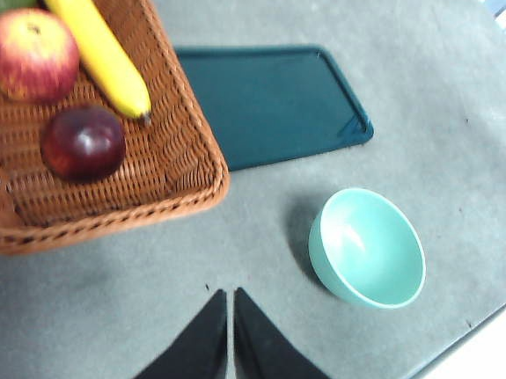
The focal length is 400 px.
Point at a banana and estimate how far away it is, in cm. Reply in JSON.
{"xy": [101, 49], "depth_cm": 35.7}
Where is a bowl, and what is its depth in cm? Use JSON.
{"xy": [369, 248], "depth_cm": 44.3}
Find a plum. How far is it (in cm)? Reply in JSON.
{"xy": [83, 142], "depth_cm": 29.3}
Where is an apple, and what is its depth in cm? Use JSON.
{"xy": [33, 53], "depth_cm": 30.2}
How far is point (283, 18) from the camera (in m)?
0.580
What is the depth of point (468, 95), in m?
0.701
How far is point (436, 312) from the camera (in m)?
0.452
